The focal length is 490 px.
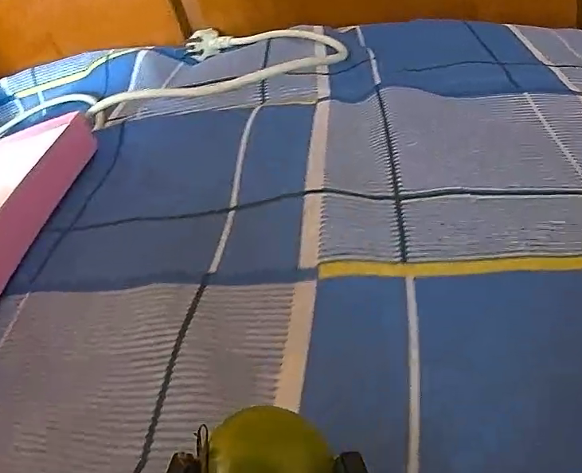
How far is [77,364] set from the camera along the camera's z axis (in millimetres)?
168

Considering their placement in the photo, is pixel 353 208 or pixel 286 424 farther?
pixel 353 208

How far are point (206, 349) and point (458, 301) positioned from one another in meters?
0.088

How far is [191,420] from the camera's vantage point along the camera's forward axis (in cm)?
13.9

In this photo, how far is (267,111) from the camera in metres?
0.295

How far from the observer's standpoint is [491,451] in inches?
4.48

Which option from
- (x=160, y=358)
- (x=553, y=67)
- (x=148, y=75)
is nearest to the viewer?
(x=160, y=358)

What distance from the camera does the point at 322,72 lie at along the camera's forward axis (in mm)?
330

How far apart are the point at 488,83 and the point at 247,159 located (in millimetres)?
165

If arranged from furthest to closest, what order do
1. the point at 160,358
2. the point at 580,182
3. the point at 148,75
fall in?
1. the point at 148,75
2. the point at 580,182
3. the point at 160,358

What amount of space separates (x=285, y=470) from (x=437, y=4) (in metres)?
0.434

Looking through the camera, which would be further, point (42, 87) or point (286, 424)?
point (42, 87)

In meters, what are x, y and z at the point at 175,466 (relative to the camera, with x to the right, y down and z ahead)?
(-0.027, 0.052, 0.101)

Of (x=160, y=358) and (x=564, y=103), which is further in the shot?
(x=564, y=103)

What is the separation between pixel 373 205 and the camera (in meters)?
0.211

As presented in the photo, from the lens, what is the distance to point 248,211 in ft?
0.737

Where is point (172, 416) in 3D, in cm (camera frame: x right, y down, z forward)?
(-3.7, 5.5, 14.2)

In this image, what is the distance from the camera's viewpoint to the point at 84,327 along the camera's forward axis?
18.4 centimetres

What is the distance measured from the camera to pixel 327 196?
0.222 meters

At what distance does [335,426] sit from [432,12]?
0.406 meters

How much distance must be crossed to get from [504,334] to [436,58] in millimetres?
245

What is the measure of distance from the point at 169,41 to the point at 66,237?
0.285 metres

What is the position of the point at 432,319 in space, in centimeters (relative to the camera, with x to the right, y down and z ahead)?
(4.7, 2.6, 15.5)
